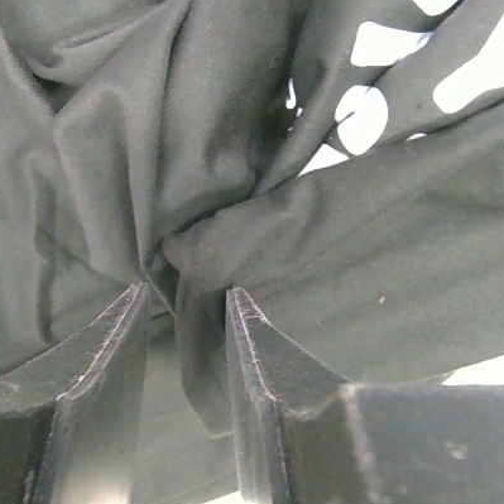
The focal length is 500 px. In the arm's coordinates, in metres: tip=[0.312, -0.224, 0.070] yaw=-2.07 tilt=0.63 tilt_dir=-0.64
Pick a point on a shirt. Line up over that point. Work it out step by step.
Shirt: at (54, 116)
Going straight down, the gripper lands at: (184, 285)
Offset right in the image ~ -0.041 m
Offset up in the image ~ 0.053 m
Image right, in the arm's axes = (cos(yaw), sin(yaw)) = (cos(-2.07), sin(-2.07)) = (-0.479, -0.878)
Image up, in the arm's axes = (-sin(yaw), cos(yaw)) = (0.878, -0.479)
Move = offset right * image right + offset up * image up = -0.041 * (-0.479, -0.878) + 0.053 * (0.878, -0.479) = (0.066, 0.011) m
Goal = tip + move = (0.312, -0.224) + (0.066, 0.011) = (0.378, -0.213) m
Distance to move = sqrt(0.066**2 + 0.011**2) = 0.067 m
Lined up already (within 0.02 m)? 0.067 >= 0.02, so no
